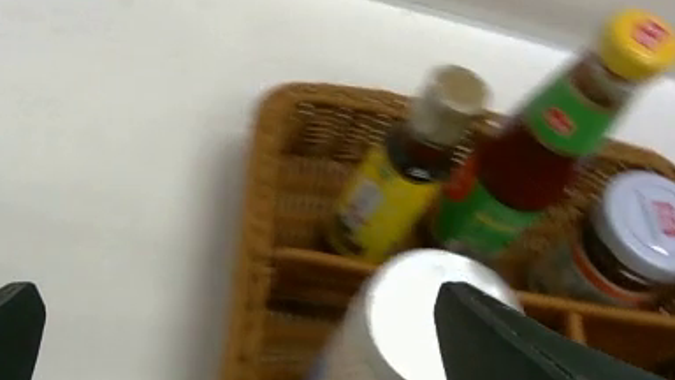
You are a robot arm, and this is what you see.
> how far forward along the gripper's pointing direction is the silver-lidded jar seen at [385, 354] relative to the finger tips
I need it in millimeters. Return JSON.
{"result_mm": 34}
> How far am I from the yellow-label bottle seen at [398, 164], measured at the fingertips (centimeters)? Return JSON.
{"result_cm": 20.7}
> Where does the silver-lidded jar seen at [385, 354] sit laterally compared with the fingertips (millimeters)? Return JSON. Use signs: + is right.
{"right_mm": 49}
